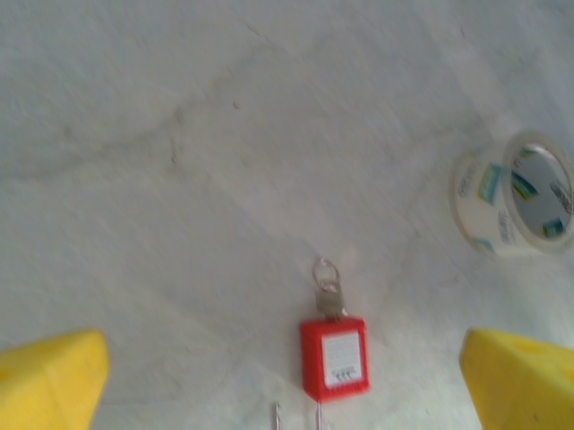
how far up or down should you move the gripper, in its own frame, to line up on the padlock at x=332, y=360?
down 0.102 metres

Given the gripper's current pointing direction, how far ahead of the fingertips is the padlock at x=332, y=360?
0.087 metres

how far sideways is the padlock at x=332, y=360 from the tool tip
right 0.030 metres

